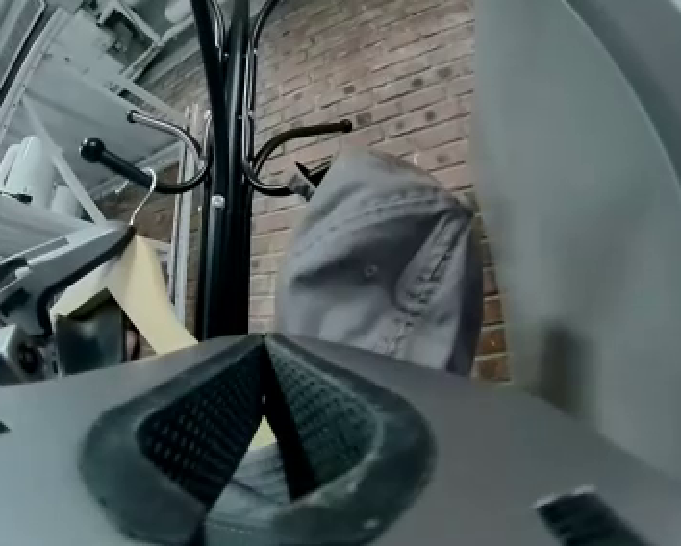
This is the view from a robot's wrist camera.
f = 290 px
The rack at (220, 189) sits 24.2 cm from the camera.
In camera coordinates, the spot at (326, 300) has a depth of 16.1 cm.
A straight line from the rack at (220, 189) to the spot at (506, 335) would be 60.1 cm long.
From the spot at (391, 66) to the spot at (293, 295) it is 83.9 cm.
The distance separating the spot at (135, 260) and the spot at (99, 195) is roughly 155.9 cm.
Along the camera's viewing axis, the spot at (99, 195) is 116.4 cm out.
